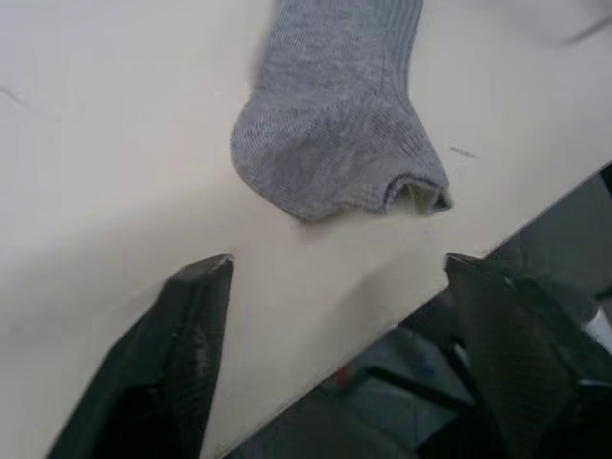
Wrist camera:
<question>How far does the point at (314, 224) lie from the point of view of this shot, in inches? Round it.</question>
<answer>5</answer>
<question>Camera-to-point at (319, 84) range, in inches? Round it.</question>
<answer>5</answer>
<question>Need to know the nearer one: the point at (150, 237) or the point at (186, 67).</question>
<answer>point at (150, 237)</answer>
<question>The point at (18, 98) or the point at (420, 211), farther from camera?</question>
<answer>point at (420, 211)</answer>
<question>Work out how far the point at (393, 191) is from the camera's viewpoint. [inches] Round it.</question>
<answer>5</answer>
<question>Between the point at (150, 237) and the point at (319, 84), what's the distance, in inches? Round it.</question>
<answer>3</answer>
